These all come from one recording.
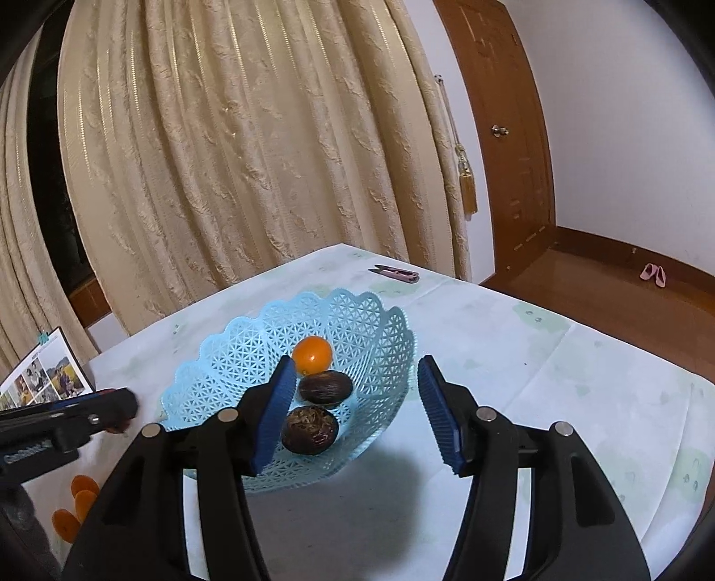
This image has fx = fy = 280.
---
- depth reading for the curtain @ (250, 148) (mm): 575
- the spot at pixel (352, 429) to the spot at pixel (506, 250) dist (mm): 1639
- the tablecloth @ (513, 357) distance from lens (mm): 202
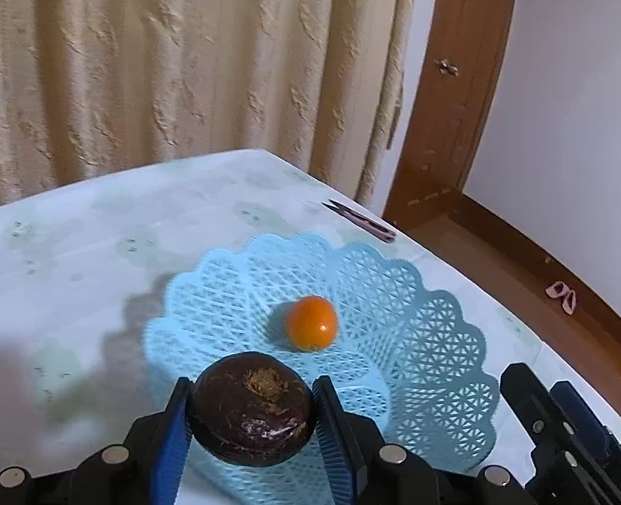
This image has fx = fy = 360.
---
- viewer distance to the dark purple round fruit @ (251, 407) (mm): 96
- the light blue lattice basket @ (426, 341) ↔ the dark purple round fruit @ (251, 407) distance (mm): 192
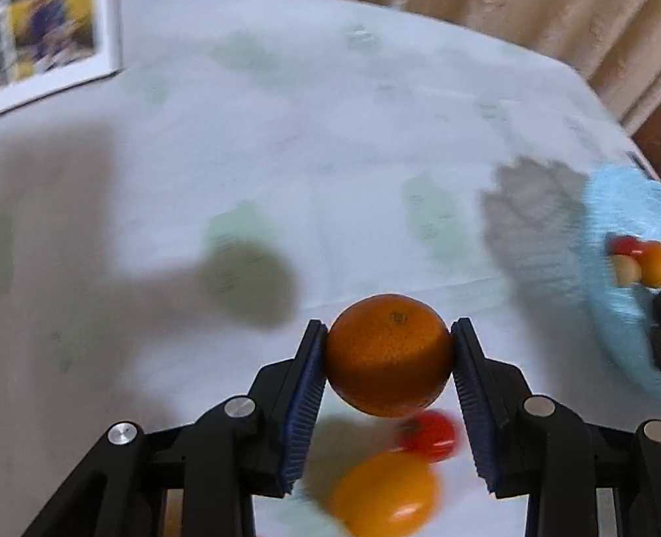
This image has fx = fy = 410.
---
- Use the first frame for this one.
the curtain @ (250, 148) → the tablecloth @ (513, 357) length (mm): 679
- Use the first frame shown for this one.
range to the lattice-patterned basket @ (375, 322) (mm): 242
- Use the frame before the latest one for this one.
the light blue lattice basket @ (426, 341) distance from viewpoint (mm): 256
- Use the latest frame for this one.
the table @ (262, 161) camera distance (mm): 239
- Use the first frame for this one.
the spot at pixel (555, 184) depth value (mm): 1652
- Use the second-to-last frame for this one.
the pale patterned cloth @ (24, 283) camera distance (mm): 248
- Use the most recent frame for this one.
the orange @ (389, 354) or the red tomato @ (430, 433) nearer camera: orange
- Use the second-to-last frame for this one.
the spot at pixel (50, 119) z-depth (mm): 488
